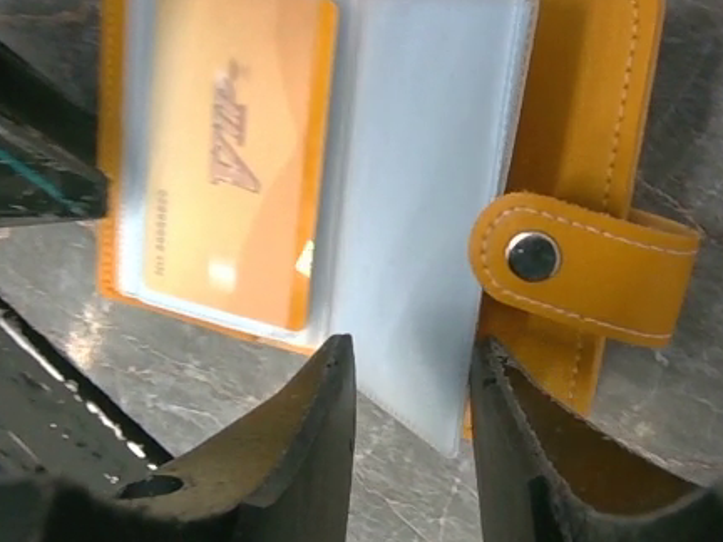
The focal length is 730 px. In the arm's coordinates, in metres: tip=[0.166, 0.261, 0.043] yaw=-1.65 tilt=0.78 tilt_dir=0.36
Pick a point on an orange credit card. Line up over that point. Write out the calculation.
Orange credit card: at (243, 39)
Spot straight below the gripper: (427, 336)
Error right in the picture ≈ -0.057 m
Error up in the picture ≈ 0.066 m
Picture right, in the arm's axes = (cos(yaw), sin(yaw)) = (cos(-1.65), sin(-1.65)) = (-0.079, -0.997)
Picture up, in the arm's axes = (-sin(yaw), cos(yaw)) = (0.997, -0.079)
Move = error right × picture right + error up × picture up = -0.057 × (-0.079, -0.997) + 0.066 × (0.997, -0.079) = (0.070, 0.052) m
Goal = tip + move = (0.166, 0.261) + (0.070, 0.052) = (0.236, 0.313) m
Length of the move = √(0.070² + 0.052²) = 0.087 m
Lined up before moving (within 0.02 m)? 0.087 ≥ 0.02, so no
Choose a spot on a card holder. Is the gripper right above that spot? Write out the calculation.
Card holder: at (425, 76)
Spot straight below the gripper: (427, 336)
Error right in the picture ≈ -0.003 m
Error up in the picture ≈ 0.055 m
Picture right, in the arm's axes = (cos(yaw), sin(yaw)) = (cos(-1.65), sin(-1.65)) = (-0.079, -0.997)
Picture up, in the arm's axes = (-sin(yaw), cos(yaw)) = (0.997, -0.079)
Move = error right × picture right + error up × picture up = -0.003 × (-0.079, -0.997) + 0.055 × (0.997, -0.079) = (0.055, -0.001) m
Goal = tip + move = (0.166, 0.261) + (0.055, -0.001) = (0.221, 0.260) m
Length of the move = √(0.055² + (-0.001)²) = 0.055 m
Lined up (within 0.02 m)? 0.055 ≥ 0.02, so no
